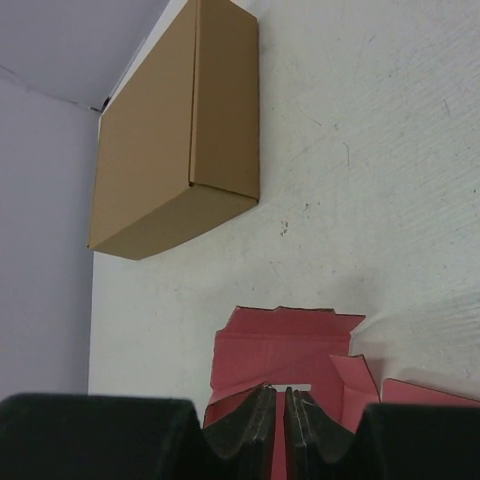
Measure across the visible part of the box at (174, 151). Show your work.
Physical span ≈ 20.5 cm
Opposite edges: (174, 20), (174, 245)
Span in pixels = 245 - 20 = 225 px
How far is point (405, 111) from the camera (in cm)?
21.3
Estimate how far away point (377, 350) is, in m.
0.21
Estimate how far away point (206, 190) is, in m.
0.28
